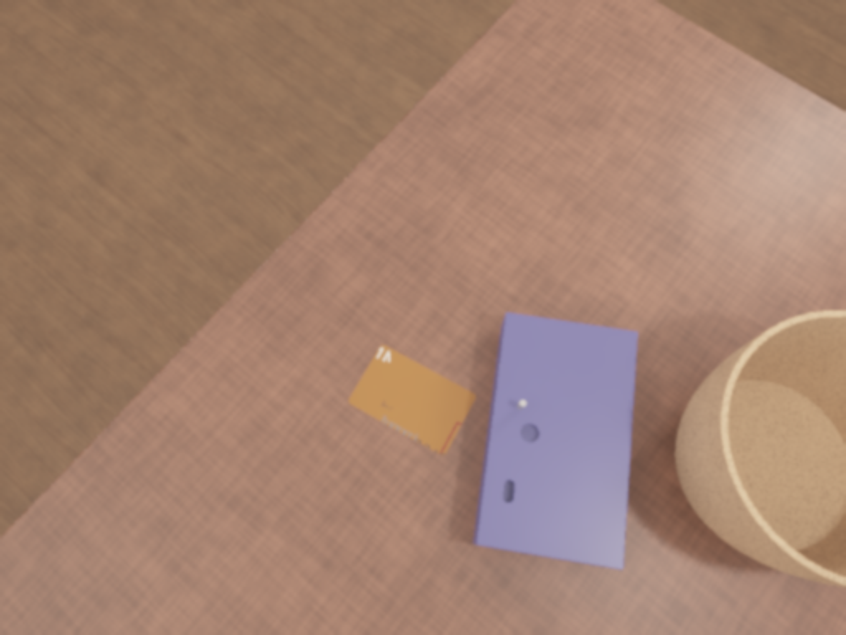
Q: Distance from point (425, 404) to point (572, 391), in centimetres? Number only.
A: 11
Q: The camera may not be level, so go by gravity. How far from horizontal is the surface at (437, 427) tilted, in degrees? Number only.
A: 0
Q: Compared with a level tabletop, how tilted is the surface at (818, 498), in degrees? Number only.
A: 0
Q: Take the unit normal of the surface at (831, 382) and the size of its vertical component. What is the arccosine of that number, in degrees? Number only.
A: 78
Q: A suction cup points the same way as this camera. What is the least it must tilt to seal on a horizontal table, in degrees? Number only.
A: 18
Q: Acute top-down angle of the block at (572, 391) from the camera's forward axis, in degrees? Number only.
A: 11
